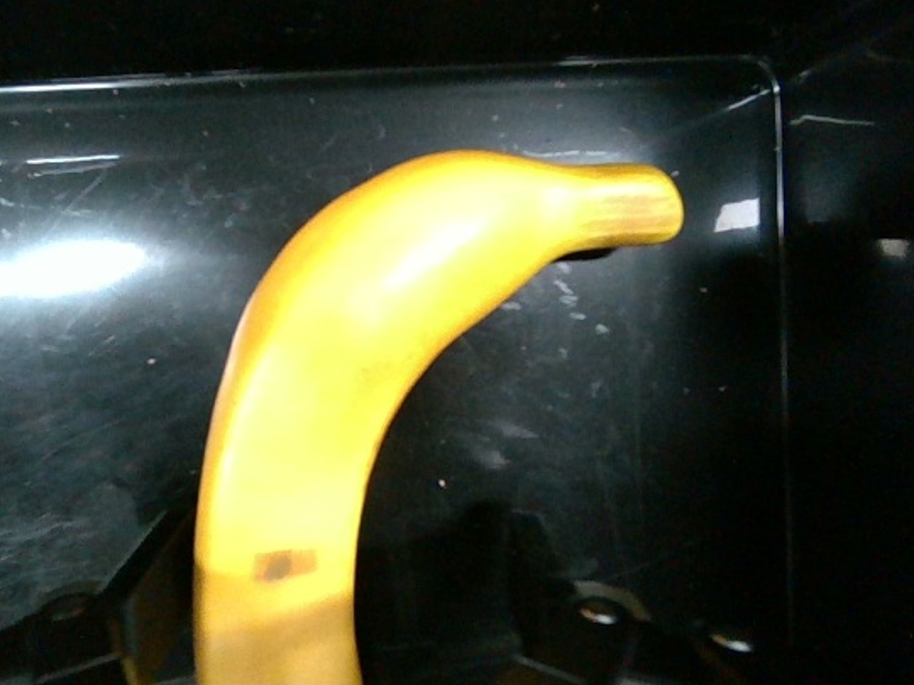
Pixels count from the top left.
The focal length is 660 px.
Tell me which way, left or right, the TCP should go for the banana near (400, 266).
right
